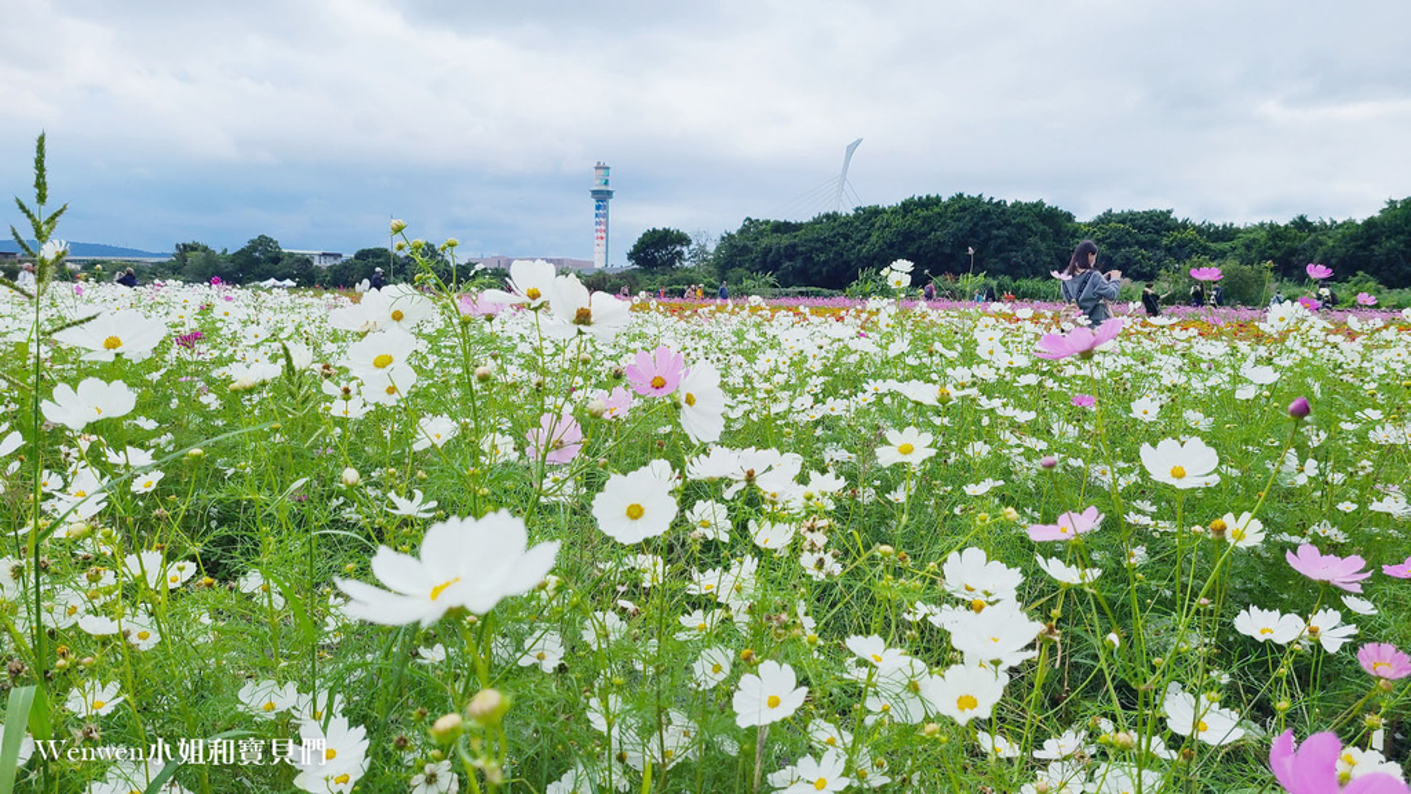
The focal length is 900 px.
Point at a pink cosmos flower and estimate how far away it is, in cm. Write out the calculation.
Pixel: (1078, 341)
Edge pixels: (1035, 353), (1125, 323)
Apparent span = sqrt((1125 - 1035)^2 + (353 - 323)^2) = 95 px
Actual span: about 7.3 cm
Depth = focal length * actual span / apparent span = 900 * 7.3 / 95 = 69.2 cm
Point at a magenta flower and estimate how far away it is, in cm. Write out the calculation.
Pixel: (1330, 567)
Edge pixels: (1284, 554), (1364, 578)
Apparent span = sqrt((1364 - 1284)^2 + (578 - 554)^2) = 84 px
Actual span: about 6.7 cm
Depth = focal length * actual span / apparent span = 900 * 6.7 / 84 = 71.8 cm
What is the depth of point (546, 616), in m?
0.718
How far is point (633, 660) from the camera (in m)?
0.691
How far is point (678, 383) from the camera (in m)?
0.698
